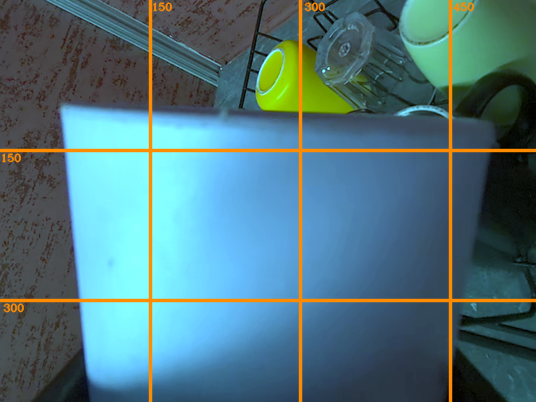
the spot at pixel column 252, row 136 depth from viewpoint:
53 millimetres
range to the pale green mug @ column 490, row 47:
240 millimetres
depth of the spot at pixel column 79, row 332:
701 millimetres
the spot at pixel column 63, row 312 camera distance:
688 millimetres
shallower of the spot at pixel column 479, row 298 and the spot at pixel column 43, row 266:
the spot at pixel column 479, row 298
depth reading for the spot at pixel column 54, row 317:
679 millimetres
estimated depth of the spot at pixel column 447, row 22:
239 millimetres
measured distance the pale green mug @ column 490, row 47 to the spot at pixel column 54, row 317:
712 millimetres
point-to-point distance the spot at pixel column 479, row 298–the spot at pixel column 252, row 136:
327 millimetres
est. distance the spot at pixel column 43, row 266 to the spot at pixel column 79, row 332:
120 millimetres
